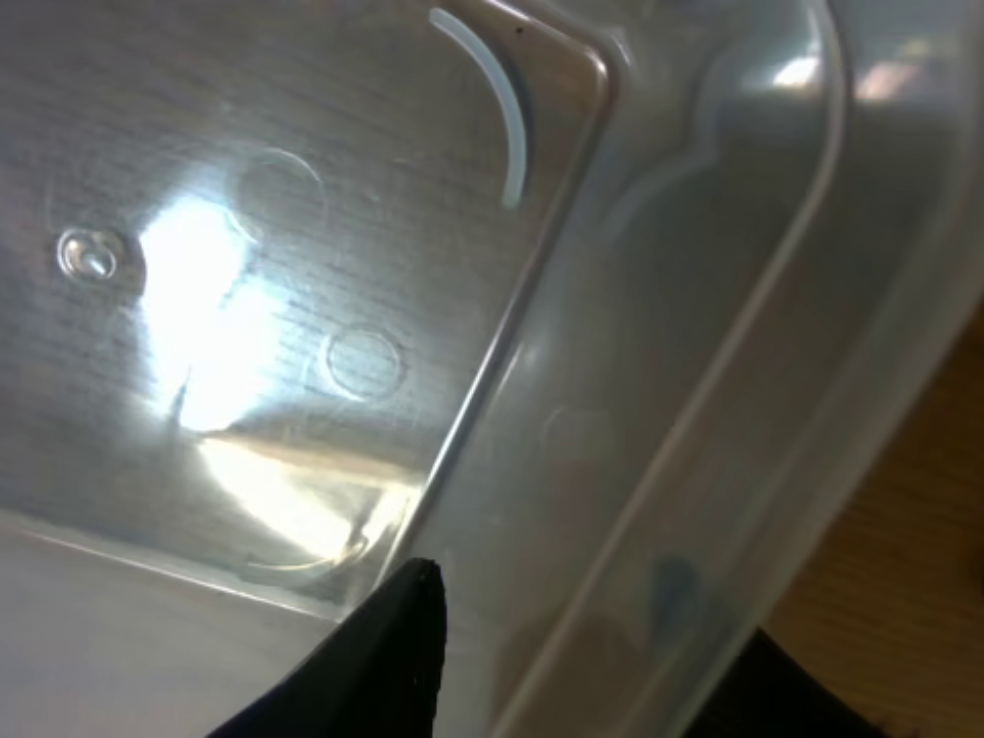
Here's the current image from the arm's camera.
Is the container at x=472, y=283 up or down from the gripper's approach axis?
up

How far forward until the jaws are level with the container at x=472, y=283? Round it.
7 centimetres

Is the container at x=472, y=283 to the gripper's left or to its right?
left

